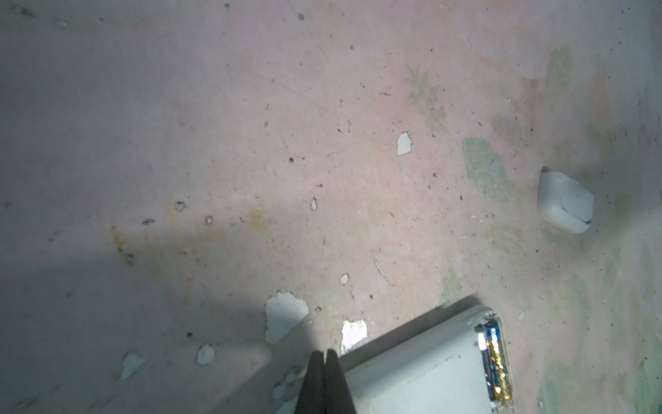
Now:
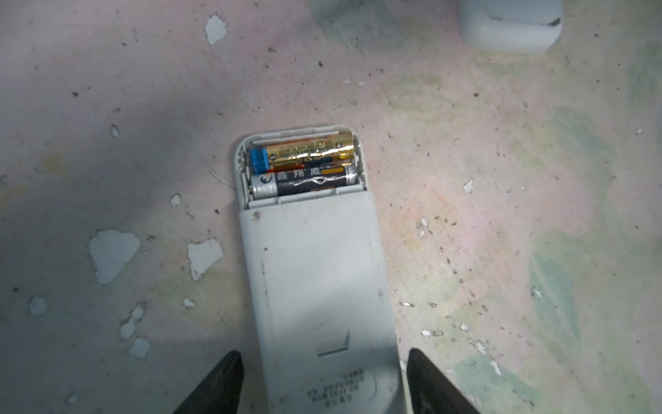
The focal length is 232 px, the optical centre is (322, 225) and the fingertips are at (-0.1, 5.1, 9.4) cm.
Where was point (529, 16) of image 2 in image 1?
[578, 213]
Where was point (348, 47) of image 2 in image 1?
[478, 191]
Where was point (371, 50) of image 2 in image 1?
[490, 198]
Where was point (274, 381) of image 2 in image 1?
out of view
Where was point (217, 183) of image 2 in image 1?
[376, 272]
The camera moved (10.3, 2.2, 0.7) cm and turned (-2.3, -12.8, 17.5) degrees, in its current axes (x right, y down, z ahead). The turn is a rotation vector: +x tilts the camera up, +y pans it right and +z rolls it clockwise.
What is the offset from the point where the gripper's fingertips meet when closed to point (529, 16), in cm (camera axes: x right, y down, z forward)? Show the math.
In image 1: (578, 213)
Lens distortion: small
With the camera's turn undone = (578, 213) rotated by (2.3, 12.8, -17.5) degrees = (712, 83)
Disparity in x = 712 - 529 = 183 px
Pixels from centre = 712 - 322 = 390 px
Depth = (focal length * move right - pixels from centre * move ahead) / disparity = (232 * 10.3 - 390 * 0.7) / 183 = (2389.6 - 273) / 183 = 2116.6 / 183 = 11.6 cm
Right of the camera ≈ 10.3 cm
Down from the camera ≈ -9.8 cm
Offset = (right, down, depth) - fingertips = (10.3, -9.8, 11.6) - (-0.1, 5.1, 9.4) = (10.4, -14.9, 2.2) cm
If I closed now, would that point be between the fingertips? no
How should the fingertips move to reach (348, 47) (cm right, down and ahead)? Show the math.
In image 1: (478, 191)
Lens distortion: small
With the camera's turn undone = (478, 191) rotated by (2.3, 12.8, -17.5) degrees = (545, 109)
Disparity in x = 545 - 348 = 197 px
Pixels from centre = 545 - 322 = 223 px
Depth = (focal length * move right - pixels from centre * move ahead) / disparity = (232 * 10.3 - 223 * 0.7) / 197 = (2389.6 - 156.1) / 197 = 2233.5 / 197 = 11.3 cm
Right of the camera ≈ 1.3 cm
Down from the camera ≈ -8.1 cm
Offset = (right, down, depth) - fingertips = (1.3, -8.1, 11.3) - (-0.1, 5.1, 9.4) = (1.4, -13.2, 1.9) cm
If I closed now, would that point be between the fingertips? no
